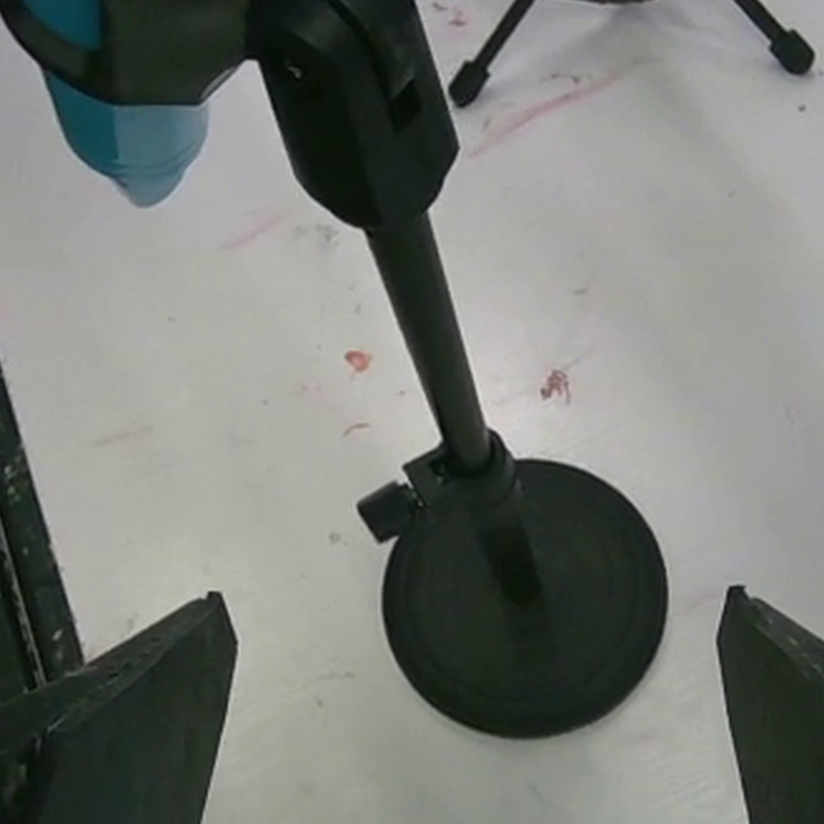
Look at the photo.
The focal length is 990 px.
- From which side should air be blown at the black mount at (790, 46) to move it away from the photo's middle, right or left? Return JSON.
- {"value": "left"}
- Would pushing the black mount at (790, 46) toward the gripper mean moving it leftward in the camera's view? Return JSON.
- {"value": "yes"}
